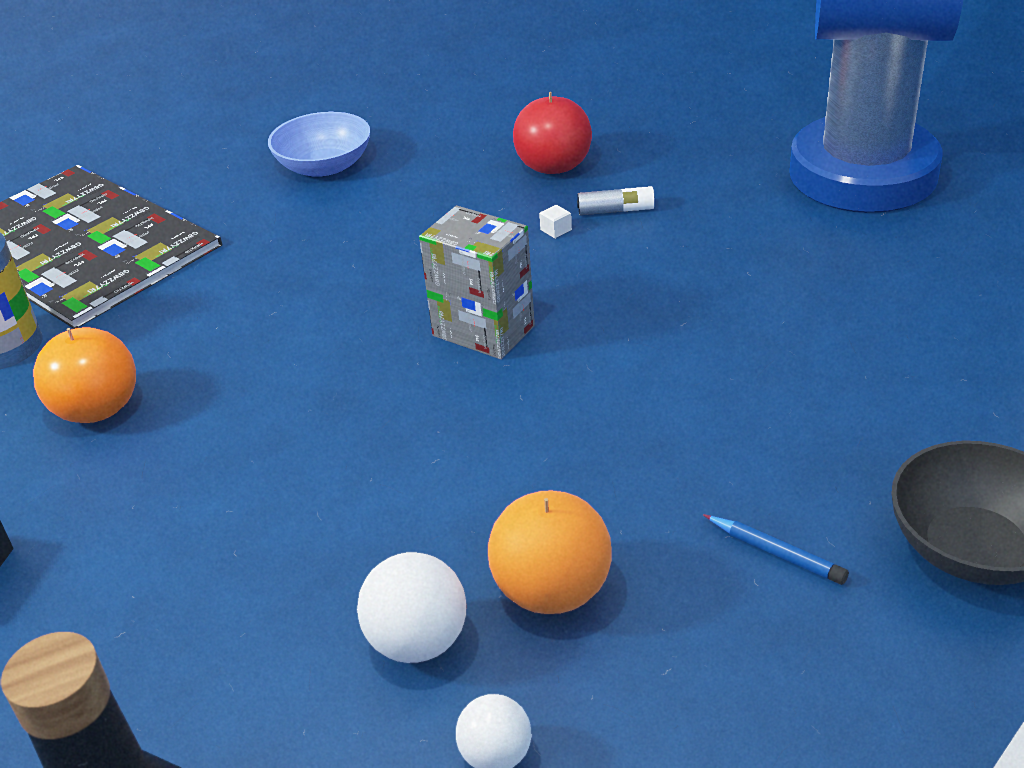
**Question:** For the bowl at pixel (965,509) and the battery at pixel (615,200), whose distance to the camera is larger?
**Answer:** battery

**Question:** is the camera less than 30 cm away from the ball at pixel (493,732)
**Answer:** No.

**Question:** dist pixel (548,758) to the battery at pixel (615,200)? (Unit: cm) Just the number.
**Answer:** 58.7

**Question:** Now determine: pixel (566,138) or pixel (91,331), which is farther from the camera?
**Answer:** pixel (566,138)

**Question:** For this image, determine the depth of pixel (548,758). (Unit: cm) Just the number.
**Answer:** 70.7

